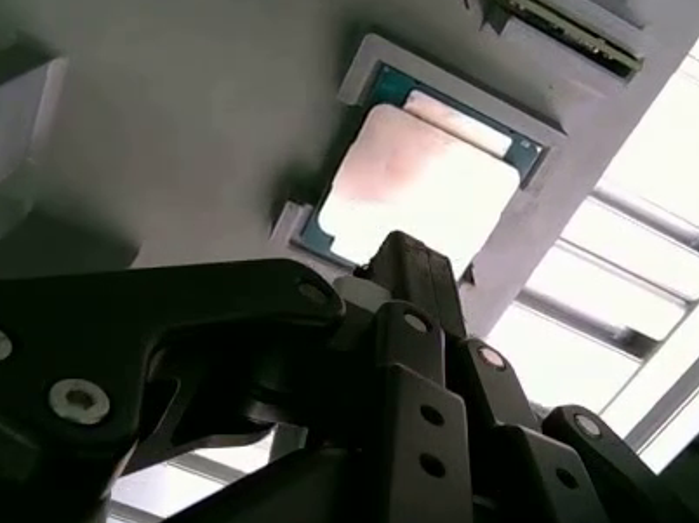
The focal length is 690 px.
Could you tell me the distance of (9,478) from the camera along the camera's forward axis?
7.0 centimetres

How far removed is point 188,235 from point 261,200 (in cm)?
2.5

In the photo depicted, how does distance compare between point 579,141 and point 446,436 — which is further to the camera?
point 579,141

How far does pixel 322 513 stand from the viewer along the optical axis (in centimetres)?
7.8

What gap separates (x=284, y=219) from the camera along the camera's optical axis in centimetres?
18.8

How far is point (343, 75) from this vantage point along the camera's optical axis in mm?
183

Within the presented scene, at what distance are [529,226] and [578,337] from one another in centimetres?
4.9

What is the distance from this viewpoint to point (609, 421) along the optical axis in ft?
0.780

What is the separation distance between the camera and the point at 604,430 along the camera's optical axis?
0.122m

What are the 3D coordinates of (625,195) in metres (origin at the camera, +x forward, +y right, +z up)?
(0.200, 0.080, 0.019)

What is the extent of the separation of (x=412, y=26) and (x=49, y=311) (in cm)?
12.3

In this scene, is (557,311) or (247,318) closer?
(247,318)

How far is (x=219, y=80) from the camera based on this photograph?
0.185 metres

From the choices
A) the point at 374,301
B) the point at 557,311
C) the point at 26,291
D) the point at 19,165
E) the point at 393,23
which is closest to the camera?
the point at 26,291

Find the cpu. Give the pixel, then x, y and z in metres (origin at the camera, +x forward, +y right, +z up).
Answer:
(426, 178), at (0.178, 0.020, 0.021)

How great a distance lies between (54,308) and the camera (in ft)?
0.285

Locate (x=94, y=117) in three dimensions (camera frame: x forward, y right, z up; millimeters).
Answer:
(191, -69, 39)

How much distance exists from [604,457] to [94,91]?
15.5 cm
